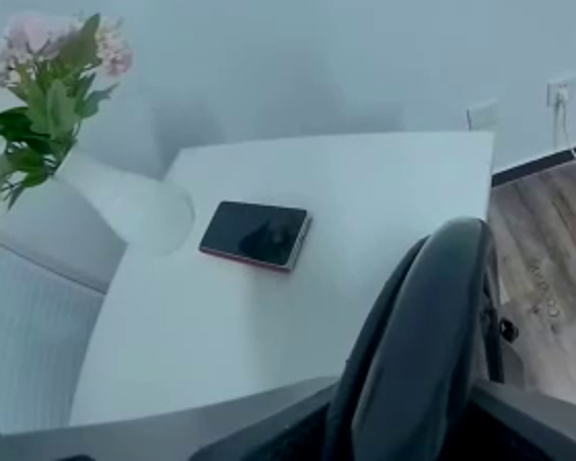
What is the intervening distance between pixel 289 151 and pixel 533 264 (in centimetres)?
87.3

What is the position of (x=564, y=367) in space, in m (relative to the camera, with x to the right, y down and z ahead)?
(0.754, 0.420, 0.610)

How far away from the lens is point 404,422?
0.068 meters

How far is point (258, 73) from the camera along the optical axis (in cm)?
69.0

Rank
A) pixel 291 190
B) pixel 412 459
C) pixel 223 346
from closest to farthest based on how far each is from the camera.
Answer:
pixel 412 459, pixel 223 346, pixel 291 190

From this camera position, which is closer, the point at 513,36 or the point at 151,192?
the point at 151,192

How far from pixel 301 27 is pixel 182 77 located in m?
0.293

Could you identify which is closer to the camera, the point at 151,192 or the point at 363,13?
the point at 151,192

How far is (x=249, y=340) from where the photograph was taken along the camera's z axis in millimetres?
331

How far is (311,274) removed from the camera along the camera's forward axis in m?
0.325

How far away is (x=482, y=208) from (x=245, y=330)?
0.274m

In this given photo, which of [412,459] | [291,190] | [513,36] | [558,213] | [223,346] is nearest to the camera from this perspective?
[412,459]

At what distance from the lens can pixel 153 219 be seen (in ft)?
1.552

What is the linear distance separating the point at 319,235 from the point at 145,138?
0.701 meters

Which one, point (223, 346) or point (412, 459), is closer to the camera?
point (412, 459)

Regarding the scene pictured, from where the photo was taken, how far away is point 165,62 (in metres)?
0.673

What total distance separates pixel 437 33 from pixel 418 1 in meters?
0.091

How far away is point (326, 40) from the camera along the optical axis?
0.611 m

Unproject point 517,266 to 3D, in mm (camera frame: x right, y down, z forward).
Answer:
(727, 126, 814)

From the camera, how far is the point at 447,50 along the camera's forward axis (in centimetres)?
58.7

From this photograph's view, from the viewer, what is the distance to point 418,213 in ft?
0.939

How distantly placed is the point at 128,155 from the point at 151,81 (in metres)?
0.256

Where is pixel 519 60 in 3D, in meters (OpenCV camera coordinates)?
(0.544, -0.443, 0.567)
